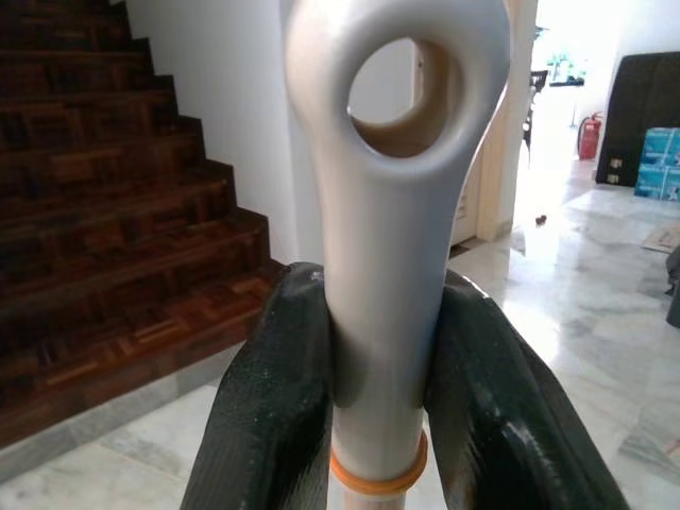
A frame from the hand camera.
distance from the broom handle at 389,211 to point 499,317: 1.0 inches
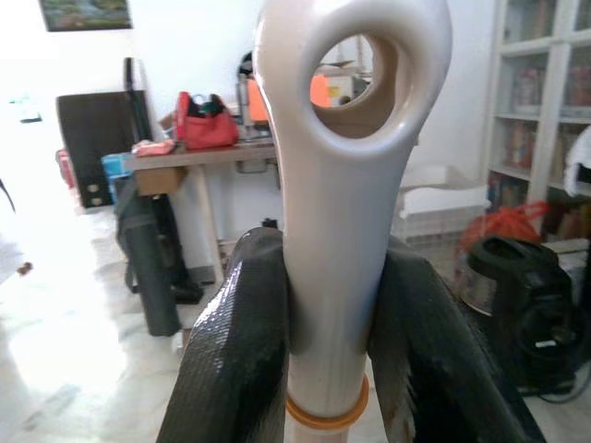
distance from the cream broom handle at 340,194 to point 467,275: 45.5 inches
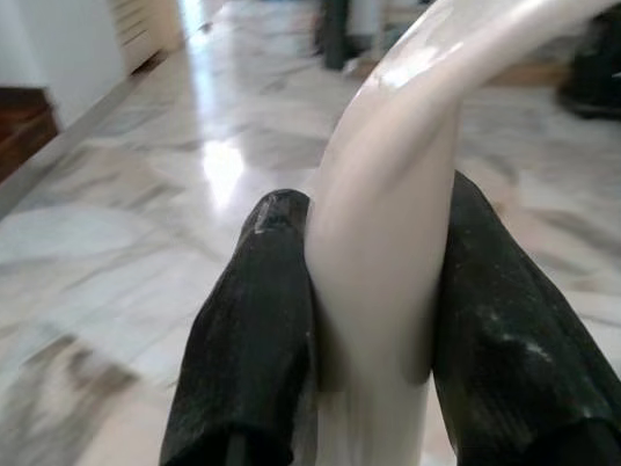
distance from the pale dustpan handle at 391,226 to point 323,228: 0.4 inches
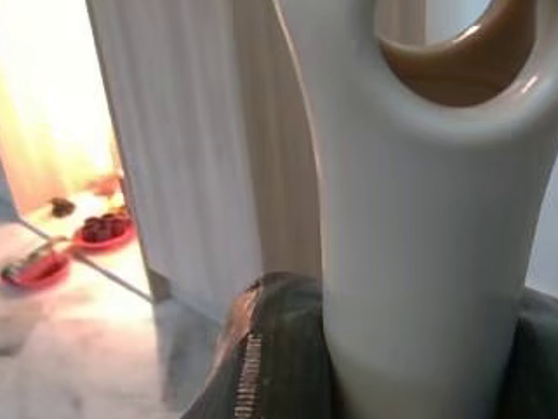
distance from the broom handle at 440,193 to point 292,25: 0.8 inches
